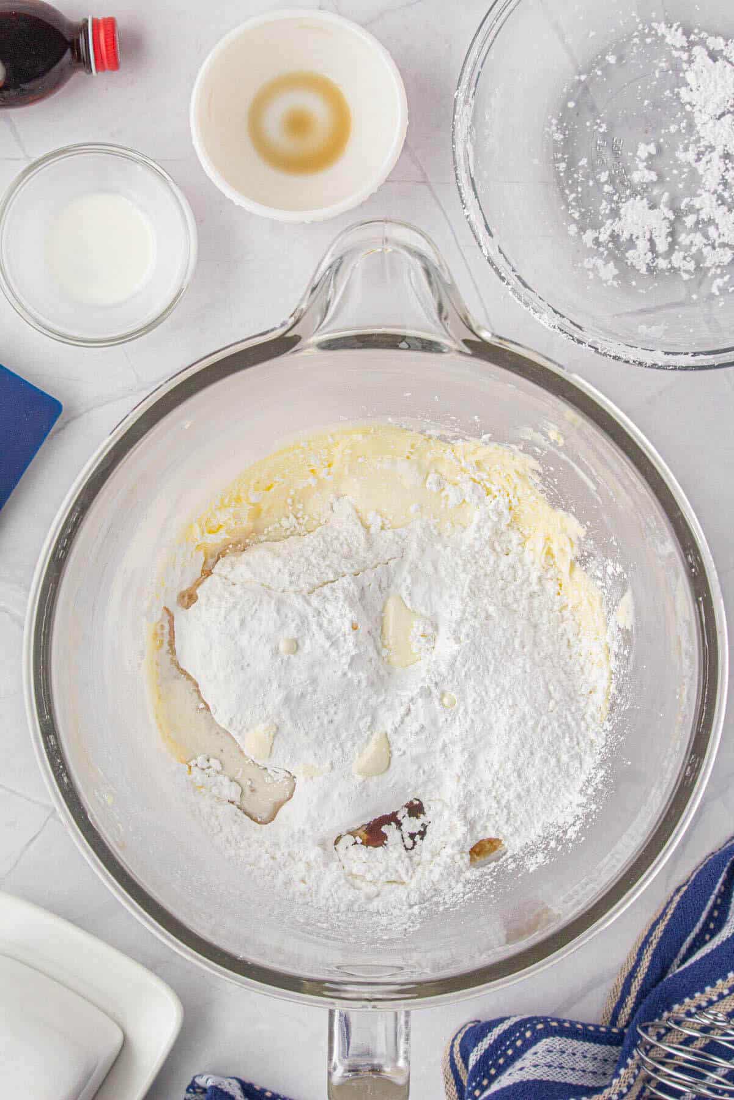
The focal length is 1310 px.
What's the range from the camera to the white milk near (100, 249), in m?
Depth: 0.528 m.
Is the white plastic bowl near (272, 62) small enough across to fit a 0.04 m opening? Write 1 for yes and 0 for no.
0
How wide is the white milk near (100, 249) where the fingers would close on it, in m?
My estimate is 0.044 m.
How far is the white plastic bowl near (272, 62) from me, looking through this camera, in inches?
20.3 in or so.
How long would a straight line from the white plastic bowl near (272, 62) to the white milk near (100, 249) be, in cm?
~10.1 cm
